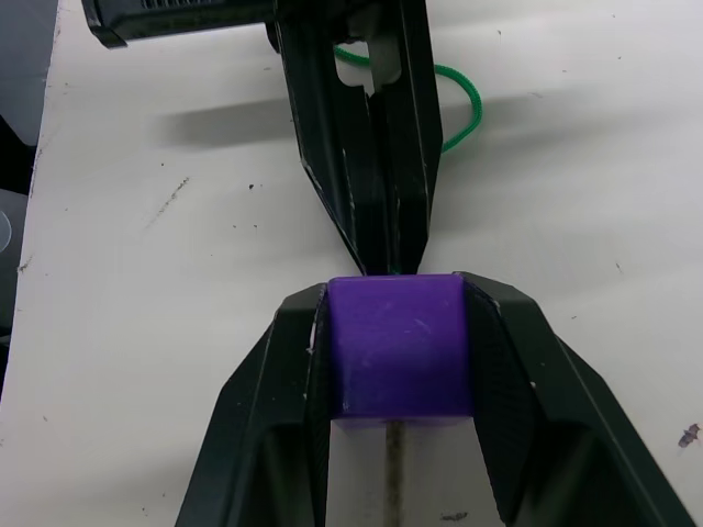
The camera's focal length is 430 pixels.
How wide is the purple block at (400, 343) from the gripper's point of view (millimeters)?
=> Somewhere near 26 millimeters.
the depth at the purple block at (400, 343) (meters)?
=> About 0.082 meters from the camera.
